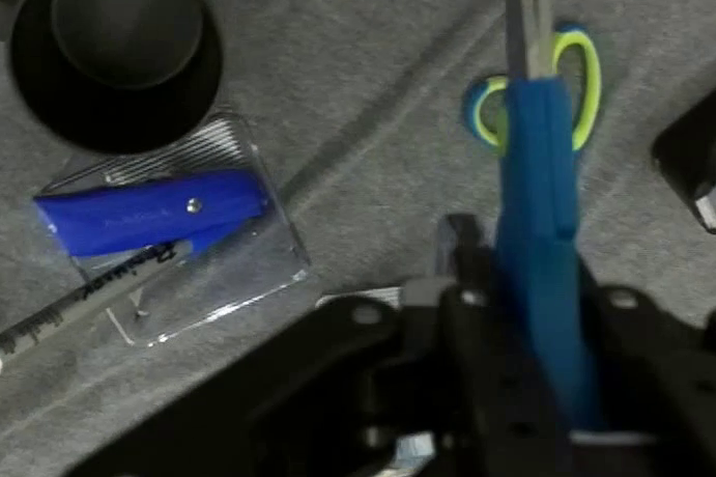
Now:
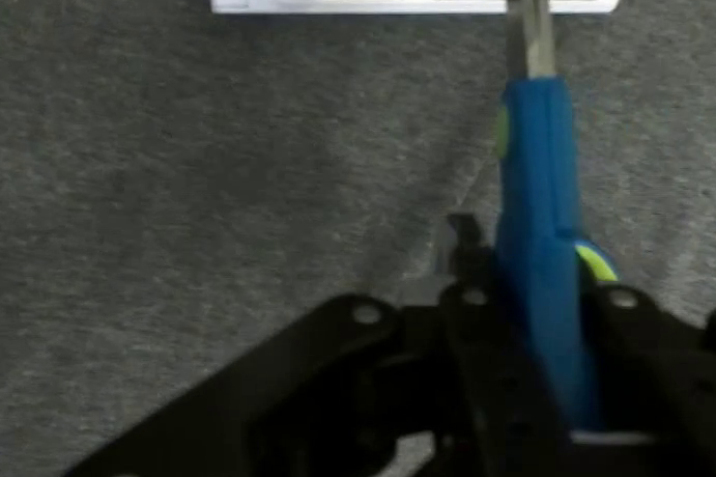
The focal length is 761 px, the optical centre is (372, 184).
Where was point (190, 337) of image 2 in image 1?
[362, 16]
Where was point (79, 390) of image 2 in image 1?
[298, 26]
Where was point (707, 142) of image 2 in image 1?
[674, 1]
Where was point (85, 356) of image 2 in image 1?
[308, 7]
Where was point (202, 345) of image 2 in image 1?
[366, 23]
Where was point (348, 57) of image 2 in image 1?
out of view
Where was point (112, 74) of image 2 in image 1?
out of view
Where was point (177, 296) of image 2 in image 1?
out of view
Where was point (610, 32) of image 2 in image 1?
out of view
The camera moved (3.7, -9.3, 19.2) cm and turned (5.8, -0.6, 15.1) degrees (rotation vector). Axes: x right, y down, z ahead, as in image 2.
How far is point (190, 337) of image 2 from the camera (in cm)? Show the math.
Match in image 1: (362, 16)
Lens distortion: small
Without the rotation = (362, 16) rotated by (-5.8, 0.6, -15.1) degrees = (337, 102)
Shift in y = 102 − 337 = -235 px
Pixels from centre = 102 − 184 = -82 px
Depth = (focal length × move down − pixels from centre × move ahead) ÷ shift = (761 × (-9.3) − (-82) × 19.2) ÷ (-235) = (-7077.3 − (-1574.4)) ÷ (-235) = -5502.9 ÷ (-235) = 23.4 cm
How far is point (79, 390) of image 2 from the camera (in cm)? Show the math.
Match in image 1: (298, 26)
Lens distortion: small
Without the rotation = (298, 26) rotated by (-5.8, 0.6, -15.1) degrees = (279, 127)
Shift in y = 127 − 390 = -263 px
Pixels from centre = 127 − 184 = -57 px
Depth = (focal length × move down − pixels from centre × move ahead) ÷ shift = (761 × (-9.3) − (-57) × 19.2) ÷ (-263) = (-7077.3 − (-1094.4)) ÷ (-263) = -5982.9 ÷ (-263) = 22.7 cm
